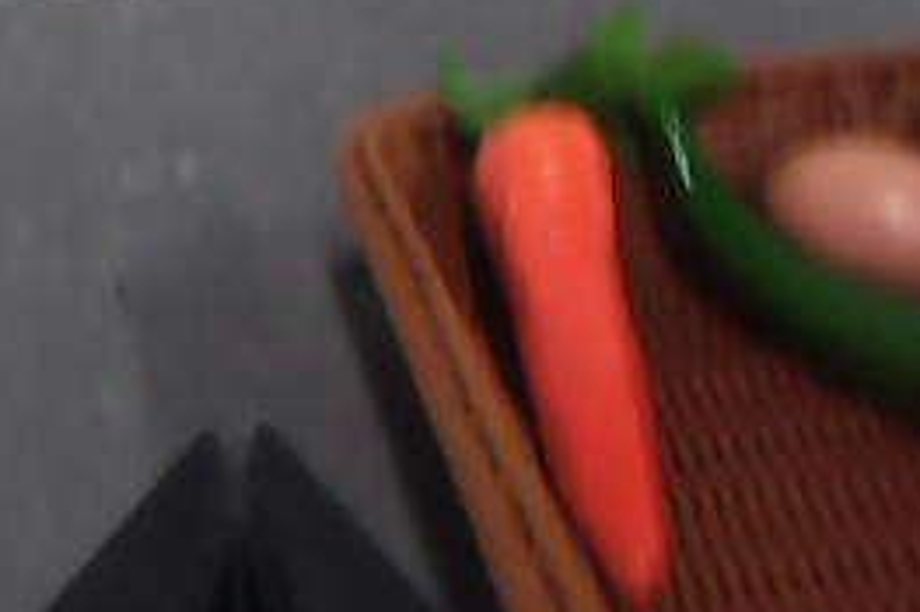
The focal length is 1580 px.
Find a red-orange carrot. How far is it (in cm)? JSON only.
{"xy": [543, 180], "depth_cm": 42.0}
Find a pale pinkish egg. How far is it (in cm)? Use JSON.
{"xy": [862, 197], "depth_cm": 43.4}
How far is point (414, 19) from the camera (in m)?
0.693
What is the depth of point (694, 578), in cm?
35.9
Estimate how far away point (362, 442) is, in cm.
43.0
